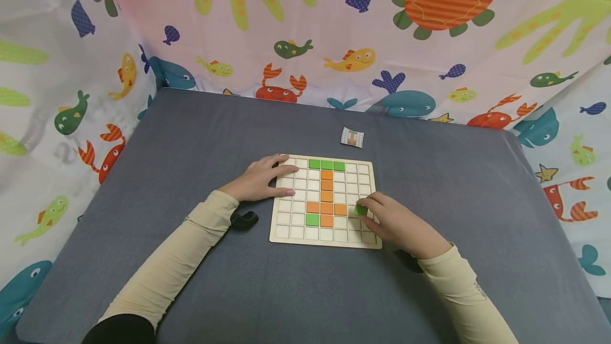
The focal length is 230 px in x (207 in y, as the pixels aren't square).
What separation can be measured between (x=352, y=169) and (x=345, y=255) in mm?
211

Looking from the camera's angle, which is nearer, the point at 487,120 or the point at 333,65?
the point at 333,65

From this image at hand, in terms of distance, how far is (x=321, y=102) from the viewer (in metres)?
0.64

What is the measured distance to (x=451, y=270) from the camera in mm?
325

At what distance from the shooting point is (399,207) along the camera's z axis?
1.259ft

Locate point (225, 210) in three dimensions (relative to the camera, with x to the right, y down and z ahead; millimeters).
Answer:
(-136, 73, 398)

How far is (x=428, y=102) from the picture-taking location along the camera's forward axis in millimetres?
601

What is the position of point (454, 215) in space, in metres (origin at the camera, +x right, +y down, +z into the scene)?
(0.333, 0.107, 0.512)

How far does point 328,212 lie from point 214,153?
0.30 meters

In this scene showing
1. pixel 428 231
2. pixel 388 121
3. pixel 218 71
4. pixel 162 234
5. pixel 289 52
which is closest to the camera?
pixel 428 231

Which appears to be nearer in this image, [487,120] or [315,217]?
[315,217]

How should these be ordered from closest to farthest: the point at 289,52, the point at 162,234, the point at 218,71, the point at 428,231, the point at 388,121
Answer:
the point at 428,231 → the point at 162,234 → the point at 289,52 → the point at 218,71 → the point at 388,121

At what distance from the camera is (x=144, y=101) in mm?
565

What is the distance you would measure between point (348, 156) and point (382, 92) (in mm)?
208

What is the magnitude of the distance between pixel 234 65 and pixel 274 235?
44.8 centimetres

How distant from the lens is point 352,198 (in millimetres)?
502

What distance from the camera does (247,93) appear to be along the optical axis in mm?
629

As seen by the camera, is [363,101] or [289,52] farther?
[363,101]

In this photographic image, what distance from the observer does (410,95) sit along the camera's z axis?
1.938 feet

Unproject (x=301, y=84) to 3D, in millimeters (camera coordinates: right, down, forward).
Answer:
(-8, -248, 589)

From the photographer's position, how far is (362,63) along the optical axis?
53.8 centimetres

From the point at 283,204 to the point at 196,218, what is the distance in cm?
16.8

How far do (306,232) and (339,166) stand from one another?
18.7cm
